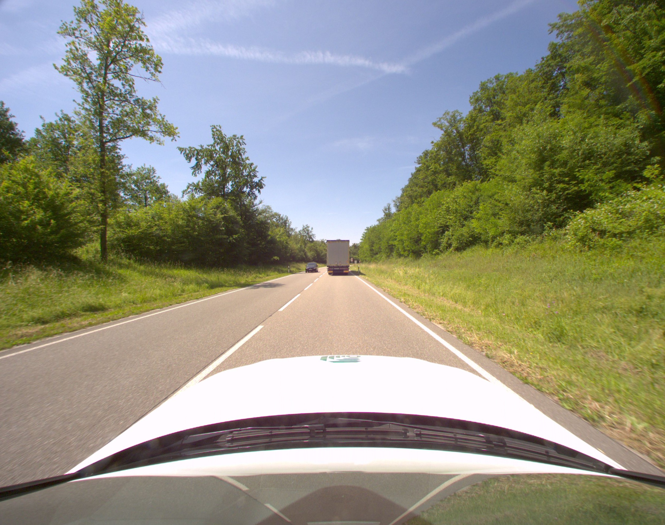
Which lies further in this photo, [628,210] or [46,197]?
[46,197]

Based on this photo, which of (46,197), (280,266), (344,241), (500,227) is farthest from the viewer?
(280,266)

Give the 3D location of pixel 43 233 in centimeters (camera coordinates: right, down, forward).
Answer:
(-1449, -135, 1226)

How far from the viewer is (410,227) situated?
27.4m

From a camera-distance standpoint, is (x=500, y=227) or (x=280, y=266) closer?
(x=500, y=227)

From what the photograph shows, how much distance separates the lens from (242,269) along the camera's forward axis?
28417 millimetres

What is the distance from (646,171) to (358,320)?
16.0 meters

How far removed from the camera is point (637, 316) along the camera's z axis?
193 inches

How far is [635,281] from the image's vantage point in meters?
6.23

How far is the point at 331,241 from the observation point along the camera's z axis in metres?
27.2

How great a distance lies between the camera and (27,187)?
11.8 metres

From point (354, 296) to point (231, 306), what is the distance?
16.2 feet

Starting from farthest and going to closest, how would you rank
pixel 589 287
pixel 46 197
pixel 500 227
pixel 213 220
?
pixel 213 220 > pixel 500 227 > pixel 46 197 > pixel 589 287

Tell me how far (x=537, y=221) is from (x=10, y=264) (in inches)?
979

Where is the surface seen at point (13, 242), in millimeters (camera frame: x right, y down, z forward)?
(-13931, -769, 10728)

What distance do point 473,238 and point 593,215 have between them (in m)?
9.60

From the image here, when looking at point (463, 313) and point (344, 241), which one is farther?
point (344, 241)

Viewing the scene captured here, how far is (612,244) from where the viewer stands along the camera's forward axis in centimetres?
843

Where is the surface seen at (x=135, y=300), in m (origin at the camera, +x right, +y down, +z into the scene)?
(-8.35, 1.59, 10.28)

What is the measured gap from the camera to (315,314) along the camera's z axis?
7.17m

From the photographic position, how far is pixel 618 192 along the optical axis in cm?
1179

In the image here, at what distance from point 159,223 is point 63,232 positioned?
32.0 ft

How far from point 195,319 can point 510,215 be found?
16463 mm
